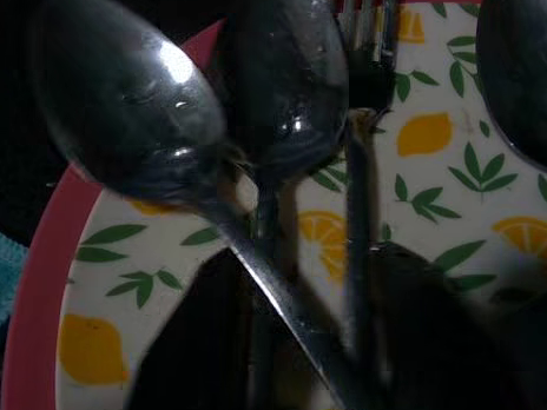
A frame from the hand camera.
For the spot at (x=443, y=94) versus the spot at (x=216, y=141), closer to the camera is the spot at (x=216, y=141).
Of the spot at (x=189, y=2) and the spot at (x=436, y=54), the one in front from the camera's view is the spot at (x=436, y=54).
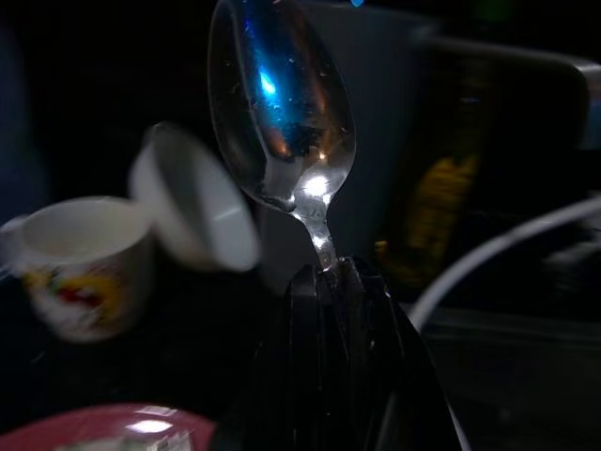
For the shiny spoon at (x=282, y=121) versus the spot at (x=49, y=325), closer to the camera is the shiny spoon at (x=282, y=121).
Of the spot at (x=335, y=136) and the spot at (x=360, y=287), the one in front from the camera's view is the spot at (x=360, y=287).
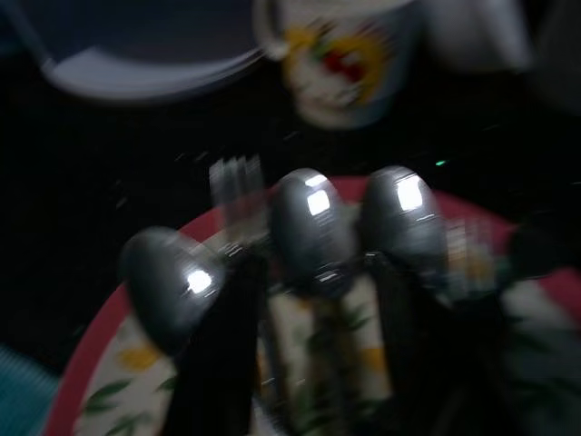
Of the spot at (x=434, y=16) and the spoon at (x=310, y=228), the one in front from the camera's view is the spoon at (x=310, y=228).
